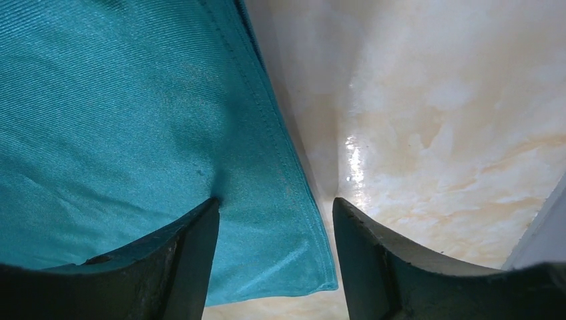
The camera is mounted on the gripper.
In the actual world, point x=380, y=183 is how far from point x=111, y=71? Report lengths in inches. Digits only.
4.9
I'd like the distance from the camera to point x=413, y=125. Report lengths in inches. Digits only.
4.8
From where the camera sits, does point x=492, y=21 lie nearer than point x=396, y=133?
yes
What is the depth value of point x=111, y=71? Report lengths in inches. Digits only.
3.8
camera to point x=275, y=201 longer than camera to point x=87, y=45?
yes
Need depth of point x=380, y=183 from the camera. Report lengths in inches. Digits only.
5.8
